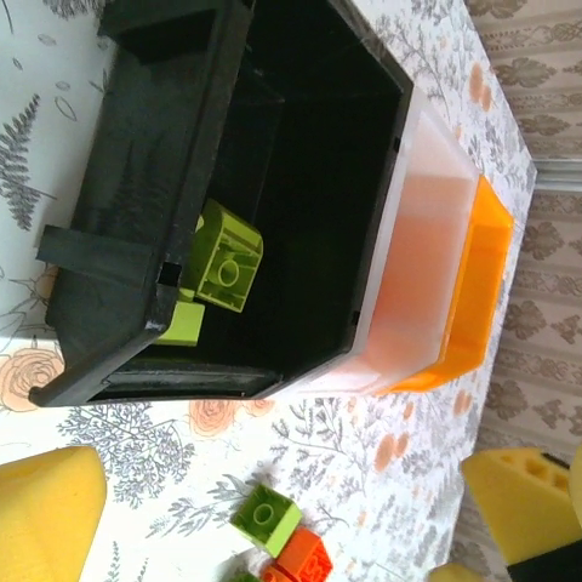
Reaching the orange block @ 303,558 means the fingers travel 2.0 centimetres to the left, 25.8 centimetres down and 15.7 centimetres forward.
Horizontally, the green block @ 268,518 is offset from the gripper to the left.
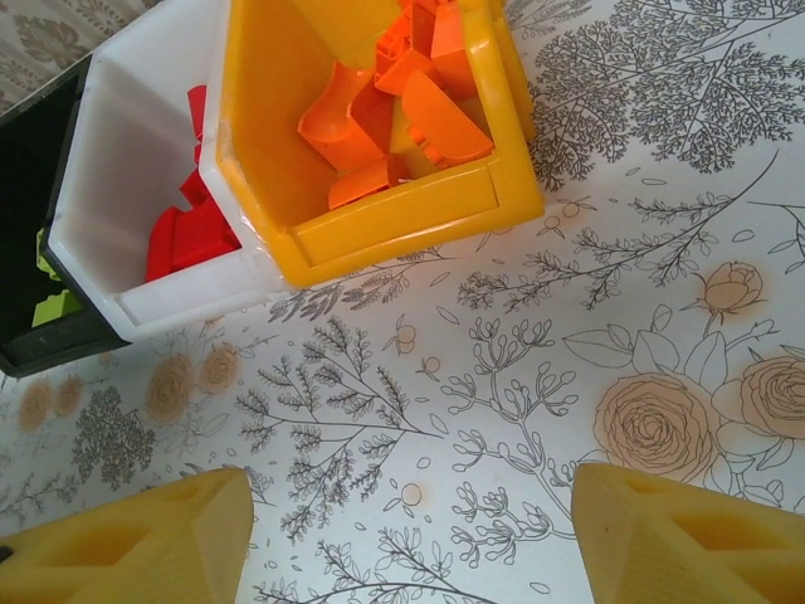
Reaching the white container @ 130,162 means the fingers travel 16.7 centimetres to the left, 2.3 centimetres up and 23.6 centimetres forward.
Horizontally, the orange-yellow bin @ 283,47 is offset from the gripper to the left.
